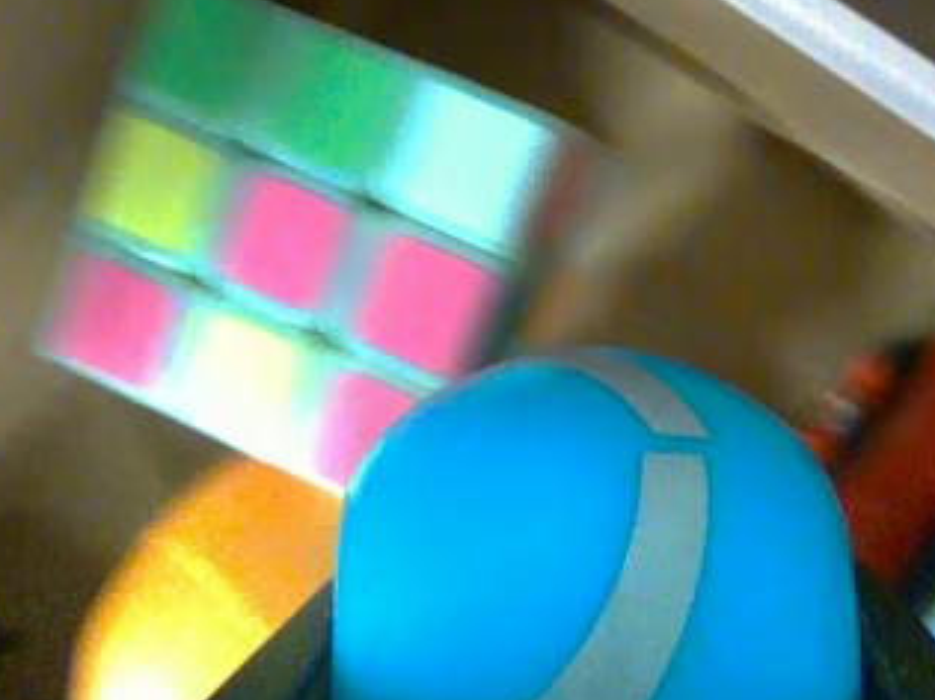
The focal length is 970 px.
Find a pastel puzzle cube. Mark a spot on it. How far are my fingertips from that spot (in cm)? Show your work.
Where the fingertips would meet: at (565, 623), depth: about 9.5 cm
Pastel puzzle cube: at (327, 200), depth: about 12.6 cm
Forward = object depth - fingertip depth = 12.6 - 9.5 = 3.1 cm
Right of the fingertips: about -3.1 cm
Down from the fingertips: about -4.4 cm
Straight-line distance = sqrt(forward^2 + right^2 + down^2) = sqrt(3.1^2 + (-3.1)^2 + (-4.4)^2) = 6.2 cm
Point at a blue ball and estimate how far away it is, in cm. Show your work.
Location: (598, 618)
Edges: (336, 576), (850, 576)
Size in pixels = 850 - 336 = 514 px
True size: about 4.0 cm
Depth = focal length * true size / size in pixels = 970 * 4.0 / 514 = 7.5 cm
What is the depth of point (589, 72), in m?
0.176
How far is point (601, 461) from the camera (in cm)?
7.3
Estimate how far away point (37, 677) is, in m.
0.202
